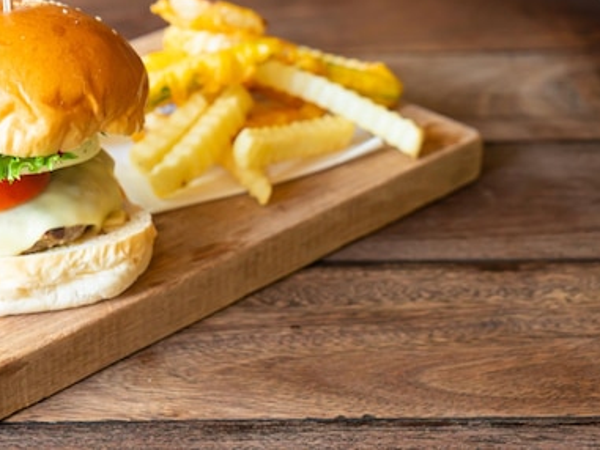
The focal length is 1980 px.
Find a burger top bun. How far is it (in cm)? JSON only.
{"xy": [18, 77], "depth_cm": 75.2}
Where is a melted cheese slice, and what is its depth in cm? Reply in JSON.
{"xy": [44, 210], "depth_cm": 77.6}
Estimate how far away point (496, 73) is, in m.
1.069
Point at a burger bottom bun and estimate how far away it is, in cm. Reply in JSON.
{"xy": [22, 271], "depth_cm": 76.4}
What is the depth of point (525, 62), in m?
1.085
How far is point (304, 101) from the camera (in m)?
0.937
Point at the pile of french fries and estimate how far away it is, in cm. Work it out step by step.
Pixel: (252, 98)
Endpoints: (151, 92), (422, 132)
Size in the image = √((422 - 151)² + (132 - 92)²) = 274 px
Actual size ≈ 12.5 cm
Distance from the camera = focal length · actual size / size in the image = 1980 · 12.5 / 274 = 90.3 cm
